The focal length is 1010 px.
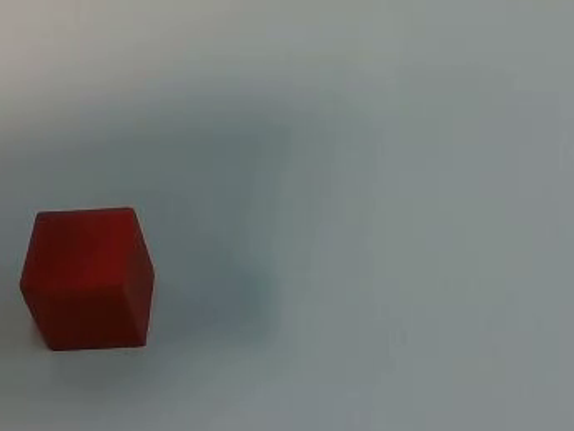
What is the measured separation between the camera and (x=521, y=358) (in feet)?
1.537

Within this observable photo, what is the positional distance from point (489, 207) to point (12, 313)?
0.256m

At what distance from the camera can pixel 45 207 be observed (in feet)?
1.889

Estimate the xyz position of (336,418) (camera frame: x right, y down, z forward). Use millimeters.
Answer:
(23, 92, 457)

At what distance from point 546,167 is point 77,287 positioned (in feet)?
0.850

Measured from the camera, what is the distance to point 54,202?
0.578 metres

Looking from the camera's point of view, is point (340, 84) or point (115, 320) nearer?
point (115, 320)

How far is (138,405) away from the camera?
474 millimetres

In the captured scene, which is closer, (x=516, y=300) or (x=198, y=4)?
(x=516, y=300)

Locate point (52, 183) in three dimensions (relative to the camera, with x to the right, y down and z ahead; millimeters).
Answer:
(-136, -18, 589)

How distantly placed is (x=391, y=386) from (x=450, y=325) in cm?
4.5

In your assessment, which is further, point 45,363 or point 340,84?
point 340,84

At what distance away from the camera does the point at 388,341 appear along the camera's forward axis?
1.588 ft

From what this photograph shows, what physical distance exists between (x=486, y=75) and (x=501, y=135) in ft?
0.175

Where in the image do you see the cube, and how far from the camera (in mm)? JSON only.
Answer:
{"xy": [87, 278], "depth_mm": 461}

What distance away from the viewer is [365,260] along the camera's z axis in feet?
1.710

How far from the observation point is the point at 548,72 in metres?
0.606

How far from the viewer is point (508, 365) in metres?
0.466
